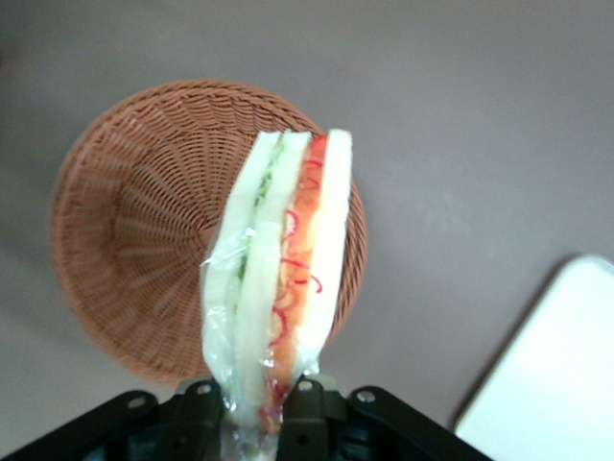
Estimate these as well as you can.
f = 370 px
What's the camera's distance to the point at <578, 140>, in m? 0.383 meters
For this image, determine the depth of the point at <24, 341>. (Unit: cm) 41.2 centimeters
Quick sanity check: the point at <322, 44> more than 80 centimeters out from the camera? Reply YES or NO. NO
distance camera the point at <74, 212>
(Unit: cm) 35.2 centimeters
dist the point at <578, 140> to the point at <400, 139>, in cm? 18.4 centimeters
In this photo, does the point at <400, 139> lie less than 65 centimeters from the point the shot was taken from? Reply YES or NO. YES
